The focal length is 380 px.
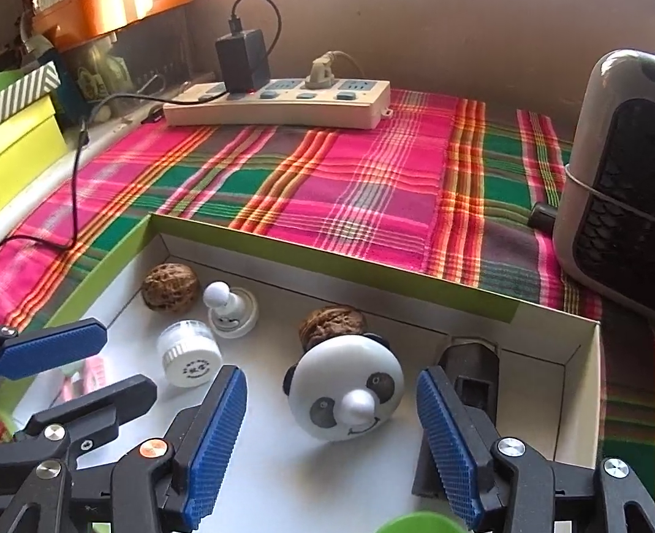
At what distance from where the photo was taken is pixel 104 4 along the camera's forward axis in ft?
1.10

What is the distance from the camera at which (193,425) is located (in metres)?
0.08

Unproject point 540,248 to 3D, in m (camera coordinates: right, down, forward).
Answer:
(0.129, -0.012, 0.203)

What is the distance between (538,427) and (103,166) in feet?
1.44

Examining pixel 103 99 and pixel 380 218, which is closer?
pixel 380 218

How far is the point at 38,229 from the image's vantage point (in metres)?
0.28

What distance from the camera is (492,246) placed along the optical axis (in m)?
0.21

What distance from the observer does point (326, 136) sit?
1.048 ft

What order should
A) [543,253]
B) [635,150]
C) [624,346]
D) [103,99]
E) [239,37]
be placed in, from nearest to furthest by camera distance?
[635,150]
[624,346]
[543,253]
[239,37]
[103,99]

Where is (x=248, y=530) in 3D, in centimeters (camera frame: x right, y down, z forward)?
(-3.0, 10.0, 11.6)

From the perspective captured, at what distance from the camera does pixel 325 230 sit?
228 mm

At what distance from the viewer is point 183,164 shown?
1.051 ft

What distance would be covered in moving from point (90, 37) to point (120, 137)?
159 mm

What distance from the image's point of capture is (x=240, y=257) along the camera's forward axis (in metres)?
0.19

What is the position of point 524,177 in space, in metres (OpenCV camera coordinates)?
(0.153, -0.070, 0.260)

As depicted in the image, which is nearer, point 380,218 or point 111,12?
point 380,218

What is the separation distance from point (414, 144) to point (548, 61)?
0.775 feet

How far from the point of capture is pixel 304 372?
0.14m

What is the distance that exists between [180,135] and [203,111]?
36 mm

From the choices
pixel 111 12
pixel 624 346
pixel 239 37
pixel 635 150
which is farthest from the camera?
pixel 111 12

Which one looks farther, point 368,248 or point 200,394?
point 368,248

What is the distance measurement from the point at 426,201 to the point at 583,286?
0.382ft

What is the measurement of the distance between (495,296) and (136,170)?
33.4 centimetres
